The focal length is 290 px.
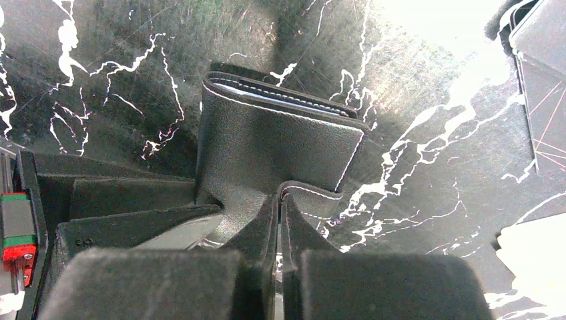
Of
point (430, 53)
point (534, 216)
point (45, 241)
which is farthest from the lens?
point (534, 216)

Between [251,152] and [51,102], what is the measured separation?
11.5 centimetres

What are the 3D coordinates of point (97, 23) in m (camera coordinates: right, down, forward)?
(-0.083, -0.063, 0.128)

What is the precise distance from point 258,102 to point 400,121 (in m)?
0.069

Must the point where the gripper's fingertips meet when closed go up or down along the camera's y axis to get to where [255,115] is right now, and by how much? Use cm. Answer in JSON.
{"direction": "up", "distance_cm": 4.1}

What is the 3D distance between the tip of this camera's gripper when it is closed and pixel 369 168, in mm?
52

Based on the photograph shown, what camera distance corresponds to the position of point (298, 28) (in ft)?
0.392

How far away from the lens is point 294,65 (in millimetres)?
129

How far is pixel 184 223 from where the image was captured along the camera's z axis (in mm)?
139

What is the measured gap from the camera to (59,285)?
3.2cm

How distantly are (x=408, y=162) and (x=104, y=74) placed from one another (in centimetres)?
16.1

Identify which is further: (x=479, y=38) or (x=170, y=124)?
(x=170, y=124)

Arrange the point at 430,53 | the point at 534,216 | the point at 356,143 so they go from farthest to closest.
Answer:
1. the point at 534,216
2. the point at 356,143
3. the point at 430,53

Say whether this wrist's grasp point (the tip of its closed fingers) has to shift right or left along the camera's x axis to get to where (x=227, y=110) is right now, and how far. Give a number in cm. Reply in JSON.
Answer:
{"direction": "left", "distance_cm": 2.3}

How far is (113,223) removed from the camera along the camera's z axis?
0.382ft

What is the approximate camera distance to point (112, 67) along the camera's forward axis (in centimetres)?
14.0

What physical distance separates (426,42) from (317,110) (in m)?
0.052

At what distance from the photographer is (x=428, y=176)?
0.156 metres

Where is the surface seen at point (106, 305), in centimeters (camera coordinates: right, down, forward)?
(-1.8, 1.5, 3.0)

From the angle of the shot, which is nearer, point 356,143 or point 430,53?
point 430,53

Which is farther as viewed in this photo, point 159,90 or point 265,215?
point 159,90

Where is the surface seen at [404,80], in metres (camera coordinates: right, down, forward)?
(0.053, -0.037, 0.127)

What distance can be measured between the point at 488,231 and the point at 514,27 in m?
0.119

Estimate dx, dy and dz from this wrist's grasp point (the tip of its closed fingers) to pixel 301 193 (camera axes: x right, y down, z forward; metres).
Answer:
(0.011, -0.003, 0.005)

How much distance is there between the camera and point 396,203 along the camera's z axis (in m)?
0.170

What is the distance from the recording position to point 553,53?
105 mm

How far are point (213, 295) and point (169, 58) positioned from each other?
129mm
